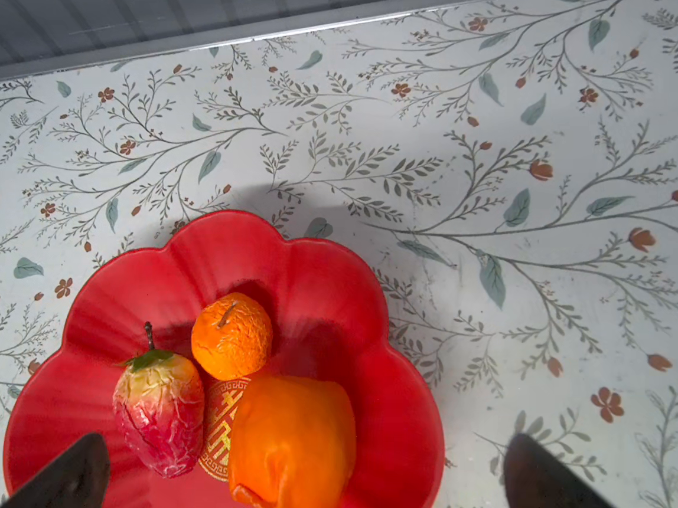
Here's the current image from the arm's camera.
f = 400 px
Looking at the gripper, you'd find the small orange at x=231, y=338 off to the left in this shot.
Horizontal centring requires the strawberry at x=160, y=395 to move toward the right.
